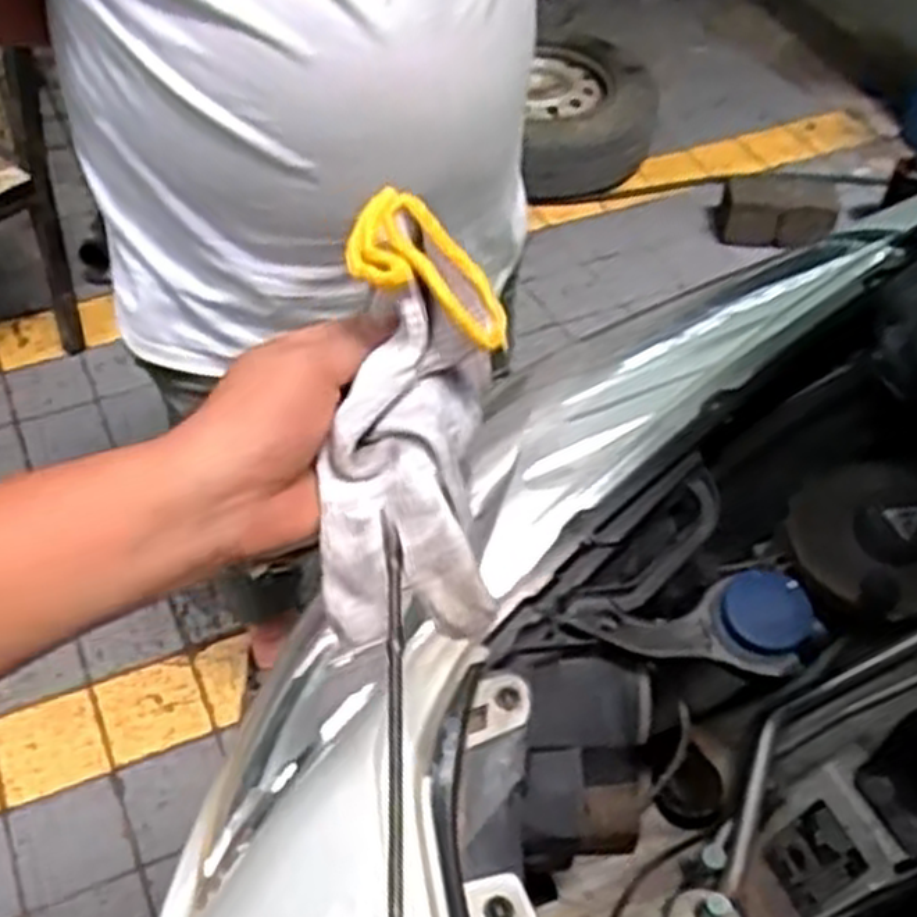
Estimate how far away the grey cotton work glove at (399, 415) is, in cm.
46.5
